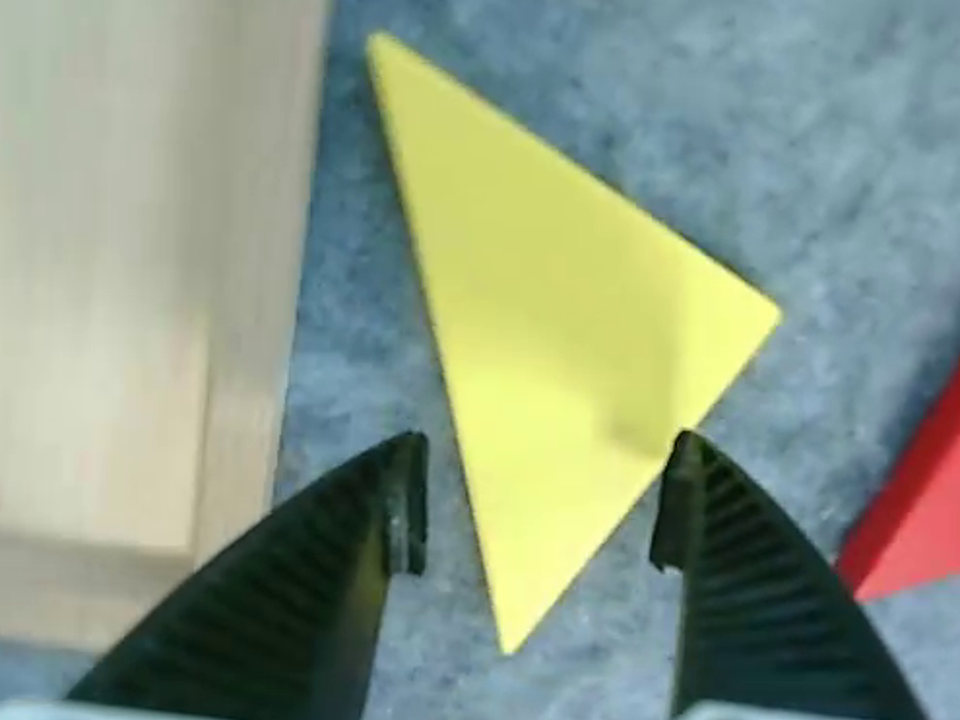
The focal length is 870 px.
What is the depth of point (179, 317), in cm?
13.3
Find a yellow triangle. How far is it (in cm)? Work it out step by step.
Pixel: (592, 334)
Opposite edges: (439, 344), (736, 277)
Size in pixels = √((736 − 439)² + (344 − 277)²) = 304 px
Actual size ≈ 4.5 cm
Depth = focal length × actual size ÷ size in pixels = 870 × 4.5 ÷ 304 = 12.9 cm
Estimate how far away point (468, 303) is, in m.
0.129
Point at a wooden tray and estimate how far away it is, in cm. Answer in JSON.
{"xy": [88, 8], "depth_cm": 12.1}
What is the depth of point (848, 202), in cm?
13.1
